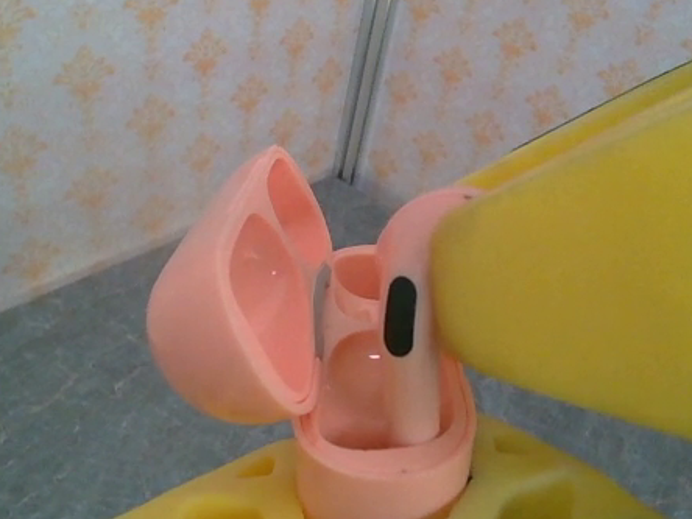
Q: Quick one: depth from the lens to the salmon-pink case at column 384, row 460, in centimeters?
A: It's about 6.4 cm away.
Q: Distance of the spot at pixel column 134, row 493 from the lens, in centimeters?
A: Estimated at 50.0 cm.
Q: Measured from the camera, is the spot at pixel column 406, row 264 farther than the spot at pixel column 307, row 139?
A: no
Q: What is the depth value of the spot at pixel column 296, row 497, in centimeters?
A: The spot at pixel column 296, row 497 sits about 7.0 cm away.
